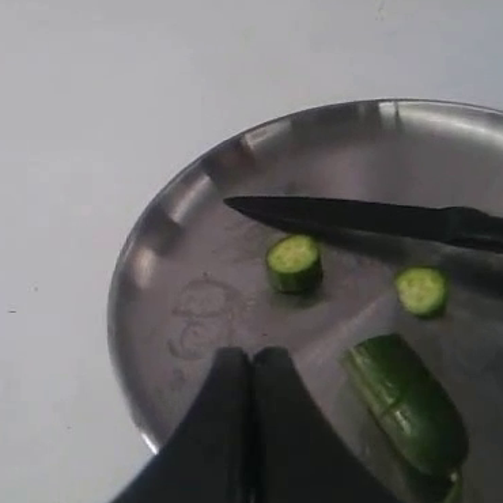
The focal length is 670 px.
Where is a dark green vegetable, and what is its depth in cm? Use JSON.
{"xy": [405, 399], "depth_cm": 23.4}
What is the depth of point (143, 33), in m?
0.525
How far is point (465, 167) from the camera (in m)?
0.345
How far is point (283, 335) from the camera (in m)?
0.276
